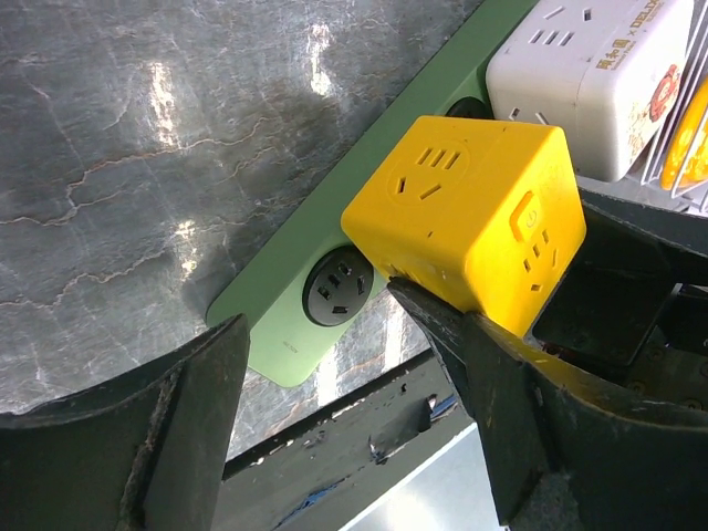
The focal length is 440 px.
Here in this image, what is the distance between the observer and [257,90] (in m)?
0.158

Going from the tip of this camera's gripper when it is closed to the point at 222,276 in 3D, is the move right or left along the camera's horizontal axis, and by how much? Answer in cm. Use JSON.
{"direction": "left", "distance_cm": 5.5}

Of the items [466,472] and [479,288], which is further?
[466,472]

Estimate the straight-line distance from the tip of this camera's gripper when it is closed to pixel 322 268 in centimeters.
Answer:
3.1

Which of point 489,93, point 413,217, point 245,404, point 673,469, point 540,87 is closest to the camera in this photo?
point 673,469

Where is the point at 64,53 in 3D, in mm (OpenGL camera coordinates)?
(-82, 59, -119)

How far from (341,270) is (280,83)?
2.98 inches

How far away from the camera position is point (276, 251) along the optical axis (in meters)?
0.180

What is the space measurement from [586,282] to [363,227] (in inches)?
4.62

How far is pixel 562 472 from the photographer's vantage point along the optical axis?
0.076m

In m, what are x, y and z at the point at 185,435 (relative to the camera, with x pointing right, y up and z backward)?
(-0.038, -0.037, -0.094)

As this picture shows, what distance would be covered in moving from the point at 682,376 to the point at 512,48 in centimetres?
14.1

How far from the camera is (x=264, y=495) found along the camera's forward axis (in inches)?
9.81

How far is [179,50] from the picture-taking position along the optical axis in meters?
0.137

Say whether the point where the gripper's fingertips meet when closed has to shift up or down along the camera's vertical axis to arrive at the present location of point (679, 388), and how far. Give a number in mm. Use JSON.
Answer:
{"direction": "down", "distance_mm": 24}

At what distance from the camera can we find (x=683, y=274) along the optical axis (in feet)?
0.539

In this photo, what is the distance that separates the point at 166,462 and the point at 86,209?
91 mm

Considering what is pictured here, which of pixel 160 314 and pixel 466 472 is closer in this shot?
pixel 160 314

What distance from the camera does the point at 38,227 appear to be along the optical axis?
130mm

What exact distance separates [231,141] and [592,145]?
0.462 ft

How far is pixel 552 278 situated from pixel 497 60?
0.094 meters

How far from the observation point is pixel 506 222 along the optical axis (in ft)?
0.422

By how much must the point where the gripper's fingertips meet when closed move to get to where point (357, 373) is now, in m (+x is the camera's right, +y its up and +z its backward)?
(0.000, -0.047, -0.117)

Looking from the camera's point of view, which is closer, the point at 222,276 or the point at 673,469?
the point at 673,469

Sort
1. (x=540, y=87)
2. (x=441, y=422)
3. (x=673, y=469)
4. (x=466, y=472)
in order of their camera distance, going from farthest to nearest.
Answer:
(x=466, y=472) → (x=441, y=422) → (x=540, y=87) → (x=673, y=469)

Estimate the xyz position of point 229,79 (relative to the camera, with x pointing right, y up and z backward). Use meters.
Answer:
(-0.046, 0.066, -0.150)

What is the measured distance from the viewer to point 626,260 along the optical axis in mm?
177
